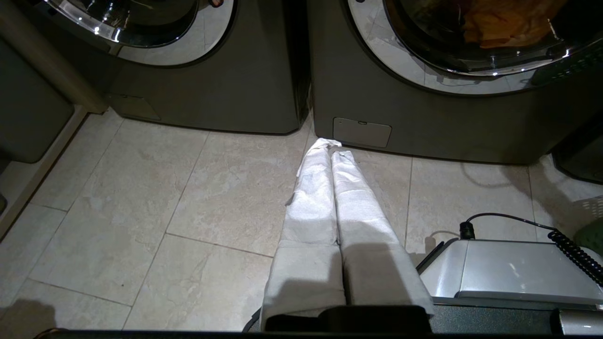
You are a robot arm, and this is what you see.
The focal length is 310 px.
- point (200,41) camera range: 79.7 cm
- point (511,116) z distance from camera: 78.1 cm
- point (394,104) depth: 83.2 cm
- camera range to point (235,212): 104.5 cm
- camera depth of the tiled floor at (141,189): 116.0 cm
